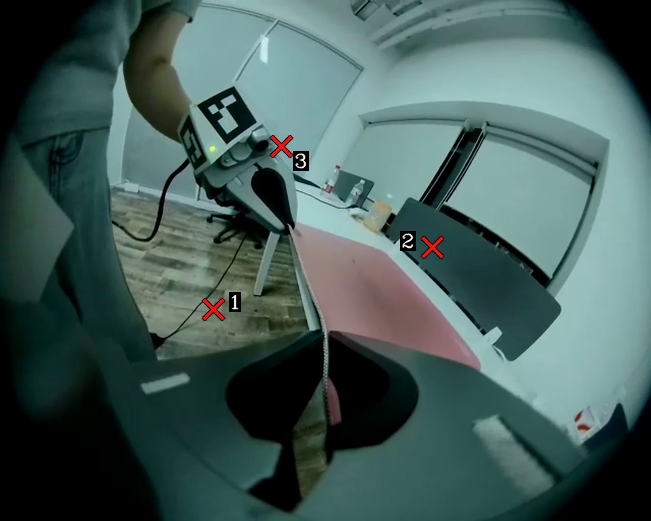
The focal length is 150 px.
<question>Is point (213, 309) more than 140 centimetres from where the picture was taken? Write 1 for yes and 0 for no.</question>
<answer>0</answer>
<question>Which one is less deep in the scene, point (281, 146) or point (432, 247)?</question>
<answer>That would be point (432, 247).</answer>
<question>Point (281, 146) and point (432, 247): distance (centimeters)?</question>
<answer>Just about 177.3 centimetres.</answer>
